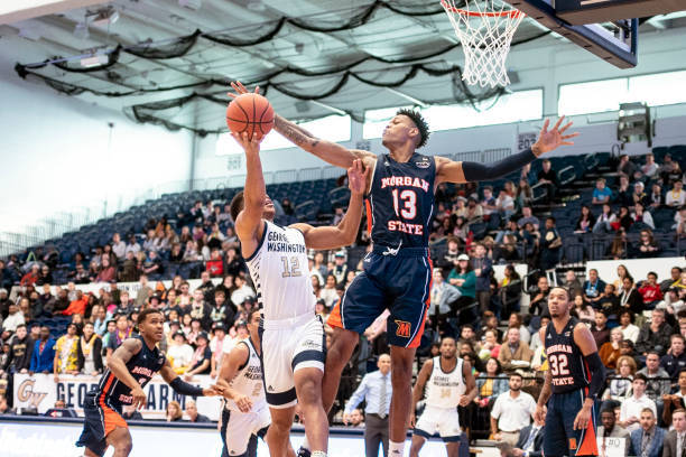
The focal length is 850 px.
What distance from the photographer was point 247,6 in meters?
21.7

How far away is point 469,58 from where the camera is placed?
9234 millimetres

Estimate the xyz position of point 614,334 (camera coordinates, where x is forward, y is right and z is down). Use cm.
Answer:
(1254, 403, 157)

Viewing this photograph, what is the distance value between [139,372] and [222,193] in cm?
2055

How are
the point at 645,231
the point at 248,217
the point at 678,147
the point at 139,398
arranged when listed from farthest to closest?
1. the point at 678,147
2. the point at 645,231
3. the point at 139,398
4. the point at 248,217

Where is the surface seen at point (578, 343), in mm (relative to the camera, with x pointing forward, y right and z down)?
(7852, 2189, 1066)

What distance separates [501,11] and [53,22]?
18104 millimetres

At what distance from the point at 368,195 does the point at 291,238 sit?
642mm

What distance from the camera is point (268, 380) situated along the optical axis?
570cm

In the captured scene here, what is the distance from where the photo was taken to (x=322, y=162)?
29.9 metres

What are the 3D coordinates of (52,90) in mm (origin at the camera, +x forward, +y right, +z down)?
(28359, -9748, -4639)

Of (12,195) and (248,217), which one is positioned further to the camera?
(12,195)

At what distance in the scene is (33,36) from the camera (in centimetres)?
2402

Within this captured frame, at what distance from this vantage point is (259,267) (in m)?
5.79

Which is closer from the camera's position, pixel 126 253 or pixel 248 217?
pixel 248 217

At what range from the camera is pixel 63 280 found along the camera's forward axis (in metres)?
23.9

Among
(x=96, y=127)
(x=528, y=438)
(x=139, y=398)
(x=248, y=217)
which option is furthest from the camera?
(x=96, y=127)

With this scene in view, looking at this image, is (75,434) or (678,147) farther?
(678,147)

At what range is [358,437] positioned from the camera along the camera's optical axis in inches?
398

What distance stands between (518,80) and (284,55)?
7118mm

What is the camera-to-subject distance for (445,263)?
16.9 metres

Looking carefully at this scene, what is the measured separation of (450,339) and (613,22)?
4.80 metres

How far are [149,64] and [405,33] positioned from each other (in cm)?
764
